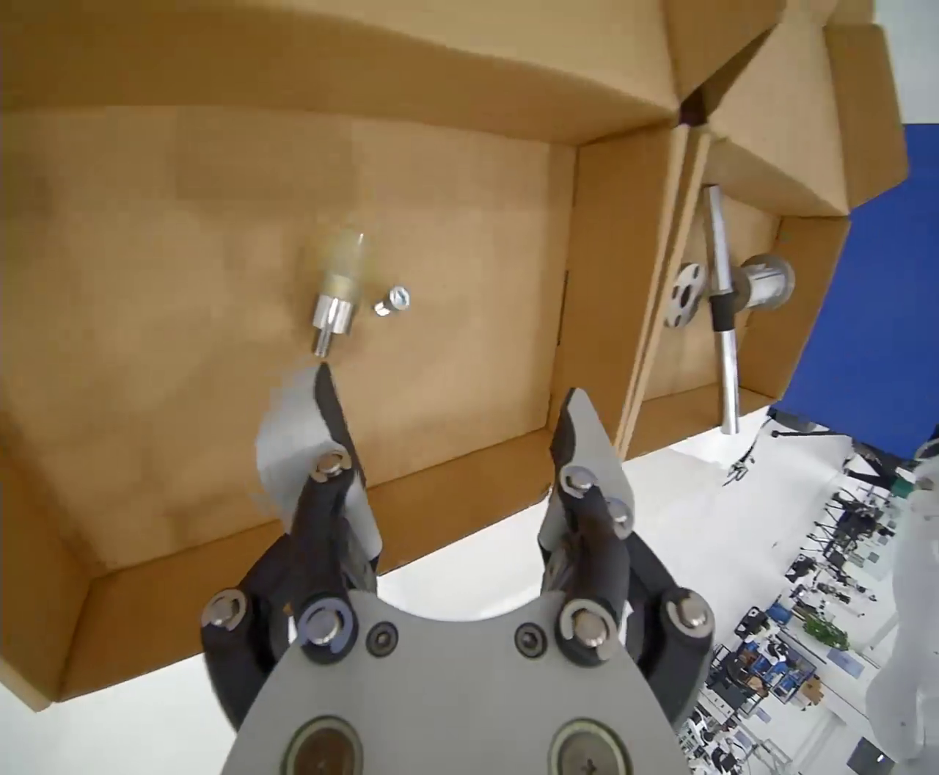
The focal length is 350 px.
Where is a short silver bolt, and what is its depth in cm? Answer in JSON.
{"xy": [394, 299], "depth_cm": 18.0}
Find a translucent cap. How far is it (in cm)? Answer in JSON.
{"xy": [337, 292], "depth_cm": 15.9}
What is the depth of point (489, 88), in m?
0.135
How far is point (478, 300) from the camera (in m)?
0.220
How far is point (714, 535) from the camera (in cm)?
285.1
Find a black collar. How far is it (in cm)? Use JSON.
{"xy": [723, 316], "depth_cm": 30.2}
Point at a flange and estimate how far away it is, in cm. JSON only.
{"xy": [766, 283], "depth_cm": 31.5}
